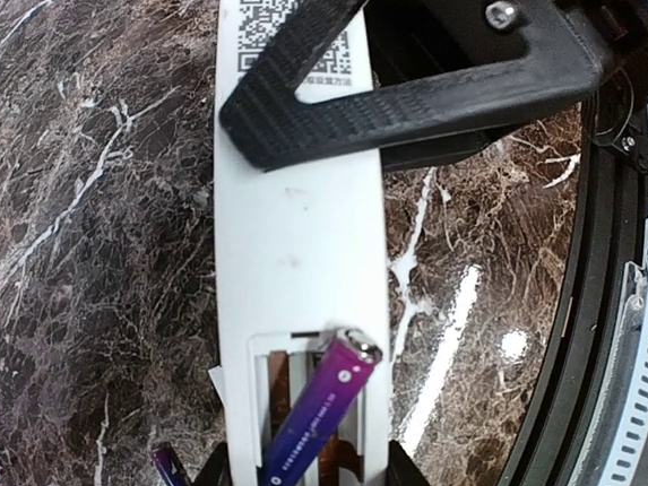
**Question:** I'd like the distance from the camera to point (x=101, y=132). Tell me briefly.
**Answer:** The range from the camera to point (x=101, y=132) is 248 mm.

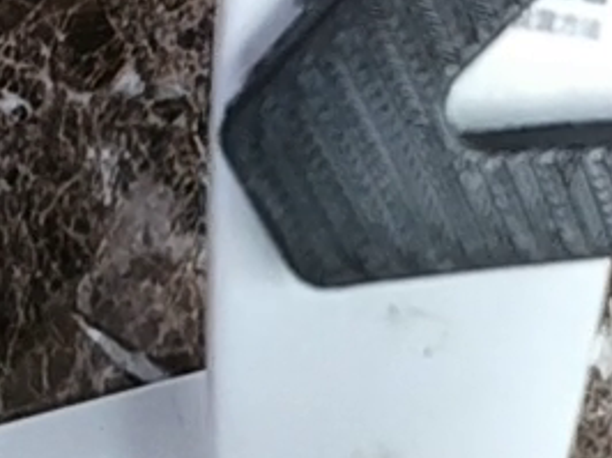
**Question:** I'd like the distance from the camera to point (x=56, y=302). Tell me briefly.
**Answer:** The range from the camera to point (x=56, y=302) is 130 mm.

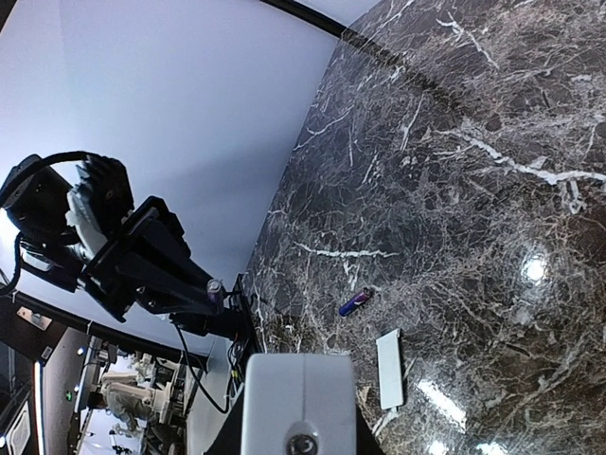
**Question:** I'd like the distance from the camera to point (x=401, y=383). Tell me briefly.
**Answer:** The range from the camera to point (x=401, y=383) is 212 mm.

